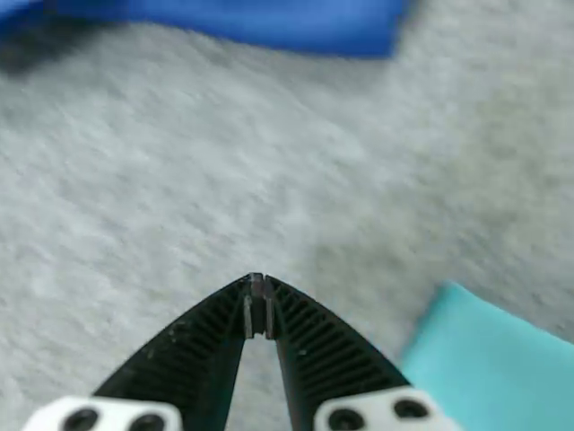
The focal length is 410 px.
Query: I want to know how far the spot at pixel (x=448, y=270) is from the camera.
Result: 15.8 centimetres.
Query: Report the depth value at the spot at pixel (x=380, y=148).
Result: 15.1 centimetres.
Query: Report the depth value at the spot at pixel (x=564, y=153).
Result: 15.2 centimetres.
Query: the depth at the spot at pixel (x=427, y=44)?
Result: 14.6 centimetres.
